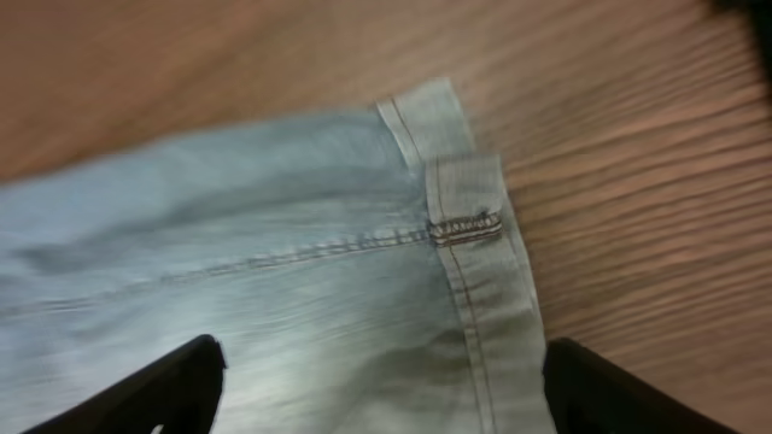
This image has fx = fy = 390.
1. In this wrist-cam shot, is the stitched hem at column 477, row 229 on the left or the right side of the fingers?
right
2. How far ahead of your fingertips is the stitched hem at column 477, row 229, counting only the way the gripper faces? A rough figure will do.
about 11 cm
